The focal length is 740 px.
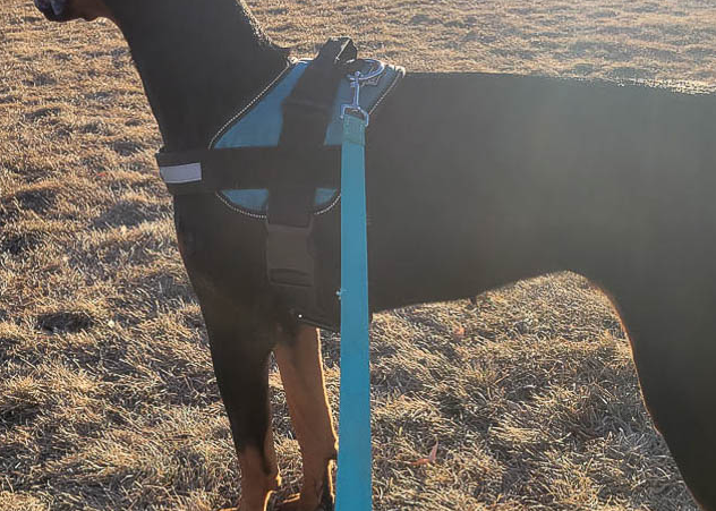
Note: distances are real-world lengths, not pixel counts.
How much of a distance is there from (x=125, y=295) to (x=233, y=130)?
221cm

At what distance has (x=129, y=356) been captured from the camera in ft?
11.9

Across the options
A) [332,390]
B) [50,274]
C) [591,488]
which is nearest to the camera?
[591,488]

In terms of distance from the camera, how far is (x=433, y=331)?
3.87 meters

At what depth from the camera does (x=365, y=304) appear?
1.60m

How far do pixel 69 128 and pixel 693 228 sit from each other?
5.84m

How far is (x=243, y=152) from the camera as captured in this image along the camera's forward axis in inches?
85.8

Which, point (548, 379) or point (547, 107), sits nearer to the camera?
point (547, 107)

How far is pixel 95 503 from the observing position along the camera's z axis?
283cm

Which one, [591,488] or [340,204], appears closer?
[340,204]

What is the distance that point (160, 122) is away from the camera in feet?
7.93

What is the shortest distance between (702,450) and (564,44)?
7.04 m

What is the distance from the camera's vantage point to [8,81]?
313 inches

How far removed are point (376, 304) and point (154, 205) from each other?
3212mm

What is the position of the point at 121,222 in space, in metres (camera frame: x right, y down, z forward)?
(-1.62, -0.23, 4.94)

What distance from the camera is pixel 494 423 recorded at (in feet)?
10.7

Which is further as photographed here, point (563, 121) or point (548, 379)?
point (548, 379)

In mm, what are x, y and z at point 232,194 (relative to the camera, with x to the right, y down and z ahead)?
(-380, -185, 2206)

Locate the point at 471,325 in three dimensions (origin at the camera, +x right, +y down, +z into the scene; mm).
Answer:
(575, 357, 3901)

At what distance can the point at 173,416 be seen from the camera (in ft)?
10.7

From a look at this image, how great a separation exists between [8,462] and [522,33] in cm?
767

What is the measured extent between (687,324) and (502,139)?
2.24 ft

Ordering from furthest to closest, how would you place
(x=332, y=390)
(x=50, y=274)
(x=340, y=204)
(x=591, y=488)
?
1. (x=50, y=274)
2. (x=332, y=390)
3. (x=591, y=488)
4. (x=340, y=204)
